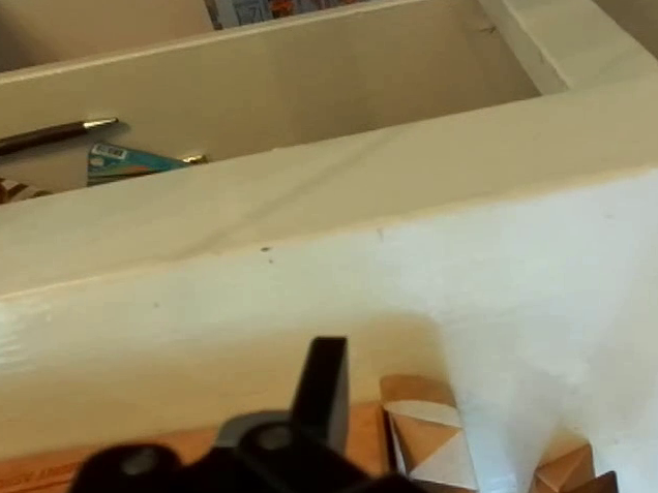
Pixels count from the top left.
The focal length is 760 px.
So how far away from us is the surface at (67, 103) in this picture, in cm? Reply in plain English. The camera is 61.4 centimetres from the surface at (67, 103).
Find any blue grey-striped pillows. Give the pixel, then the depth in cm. I don't see the blue grey-striped pillows anywhere in the frame.
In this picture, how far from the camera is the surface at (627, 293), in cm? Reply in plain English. It's about 24.5 centimetres away.
